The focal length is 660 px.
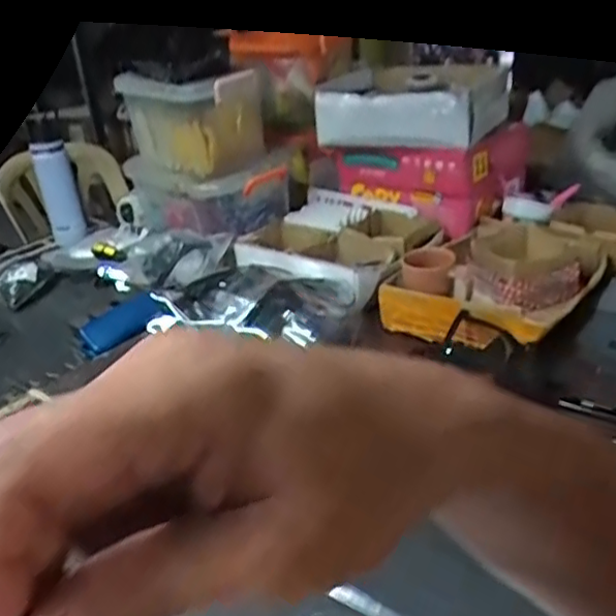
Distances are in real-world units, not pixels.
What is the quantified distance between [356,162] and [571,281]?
52.1cm

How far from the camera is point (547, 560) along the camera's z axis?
0.757 ft

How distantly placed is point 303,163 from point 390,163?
25.4 cm

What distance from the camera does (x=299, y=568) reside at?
0.16 m

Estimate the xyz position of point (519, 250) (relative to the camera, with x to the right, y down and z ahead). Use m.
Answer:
(0.401, -0.109, 1.250)

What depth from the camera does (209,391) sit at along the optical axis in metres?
0.15

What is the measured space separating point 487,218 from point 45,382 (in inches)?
32.49

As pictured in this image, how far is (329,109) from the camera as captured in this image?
4.390 ft

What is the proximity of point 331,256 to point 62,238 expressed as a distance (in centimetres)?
70.6

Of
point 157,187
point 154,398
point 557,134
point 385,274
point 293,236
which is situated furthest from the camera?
point 557,134

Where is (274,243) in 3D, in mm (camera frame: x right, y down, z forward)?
(-65, -125, 1270)

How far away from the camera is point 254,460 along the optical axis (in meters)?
0.15

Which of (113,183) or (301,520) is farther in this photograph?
(113,183)

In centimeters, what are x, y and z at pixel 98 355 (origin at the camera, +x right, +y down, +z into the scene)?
(-34.2, 7.7, 107.7)

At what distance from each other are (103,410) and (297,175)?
4.692 ft

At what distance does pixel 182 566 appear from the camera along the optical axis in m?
0.15

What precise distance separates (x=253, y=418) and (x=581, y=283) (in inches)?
41.16

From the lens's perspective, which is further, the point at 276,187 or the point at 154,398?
the point at 276,187

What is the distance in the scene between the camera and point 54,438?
141 millimetres

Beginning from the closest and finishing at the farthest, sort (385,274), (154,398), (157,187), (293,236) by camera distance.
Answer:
(154,398) → (385,274) → (293,236) → (157,187)

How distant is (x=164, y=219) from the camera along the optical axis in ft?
4.90

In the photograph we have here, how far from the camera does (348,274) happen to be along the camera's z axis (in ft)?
3.45
